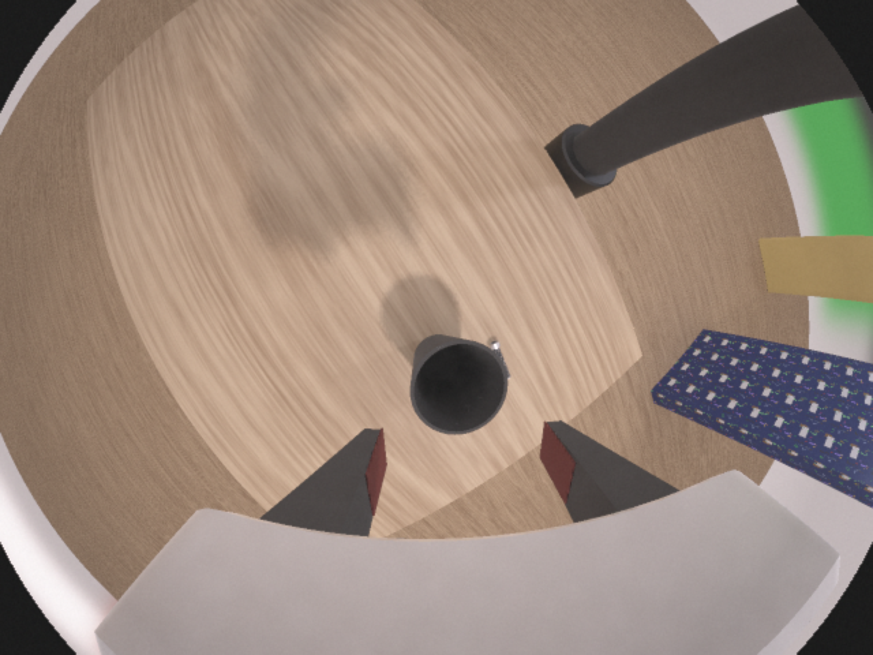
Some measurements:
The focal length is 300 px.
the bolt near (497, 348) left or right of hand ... right
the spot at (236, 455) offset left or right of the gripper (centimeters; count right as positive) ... -26.1
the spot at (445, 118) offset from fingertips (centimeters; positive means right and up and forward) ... (-0.1, 25.4, 21.9)
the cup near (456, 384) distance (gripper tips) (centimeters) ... 18.8
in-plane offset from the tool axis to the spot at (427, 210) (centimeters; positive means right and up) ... (-2.0, 13.6)
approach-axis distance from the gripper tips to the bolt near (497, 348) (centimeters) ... 20.7
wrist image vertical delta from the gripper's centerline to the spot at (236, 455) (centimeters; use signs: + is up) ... -14.1
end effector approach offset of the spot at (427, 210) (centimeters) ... 21.1
